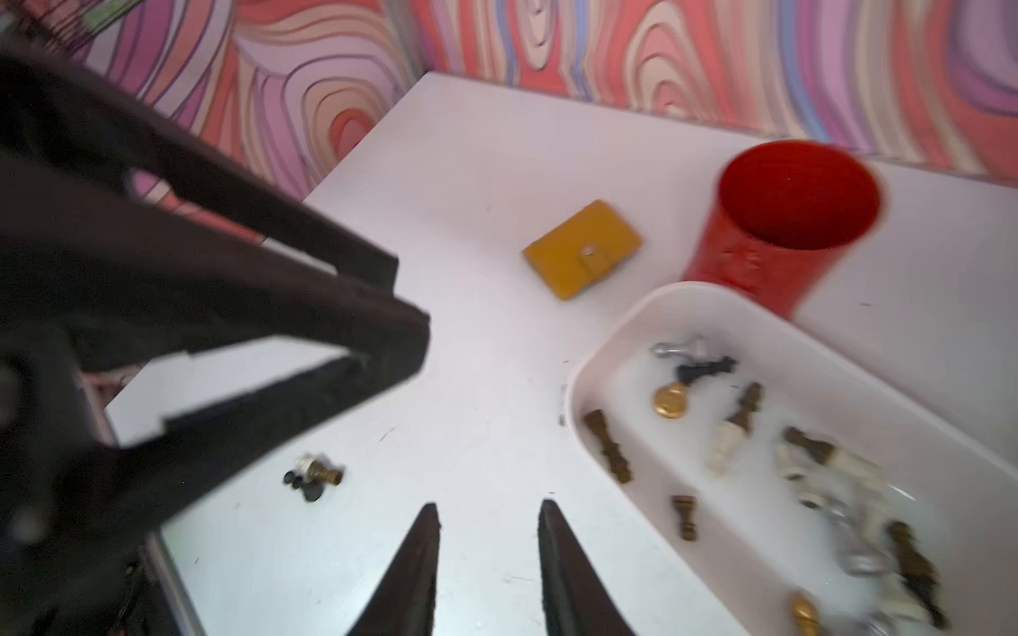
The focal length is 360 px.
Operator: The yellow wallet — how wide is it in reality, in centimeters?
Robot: Looks like 10.8 cm.
